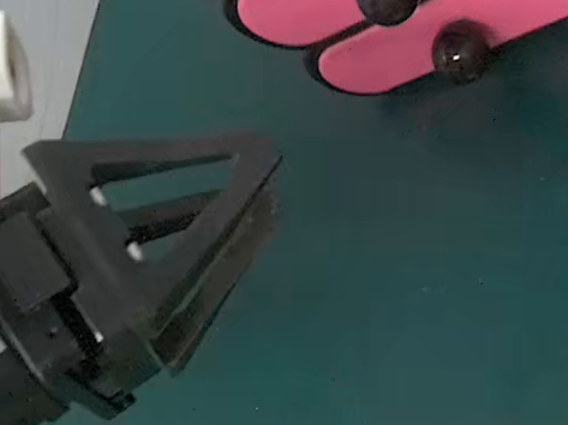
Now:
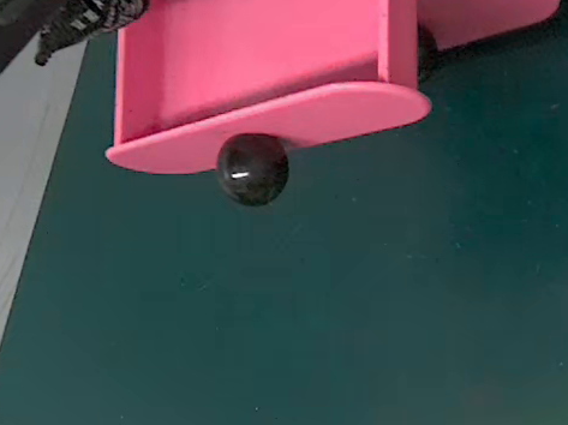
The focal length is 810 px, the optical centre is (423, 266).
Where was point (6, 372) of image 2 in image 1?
hidden
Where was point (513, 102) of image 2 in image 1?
[538, 126]
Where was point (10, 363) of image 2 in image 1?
hidden
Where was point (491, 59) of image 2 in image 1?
[514, 79]
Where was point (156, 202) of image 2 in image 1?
hidden
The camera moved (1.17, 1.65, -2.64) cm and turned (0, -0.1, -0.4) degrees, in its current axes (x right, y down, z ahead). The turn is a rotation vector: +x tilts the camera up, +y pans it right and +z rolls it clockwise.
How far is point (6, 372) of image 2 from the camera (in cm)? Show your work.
In image 1: hidden, so can't triangulate
Estimated depth ≈ 68.1 cm
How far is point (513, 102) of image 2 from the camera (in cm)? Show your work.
In image 1: (538, 126)
Lens distortion: small, but non-square pixels can throw off triangulation
Estimated depth ≈ 44.8 cm
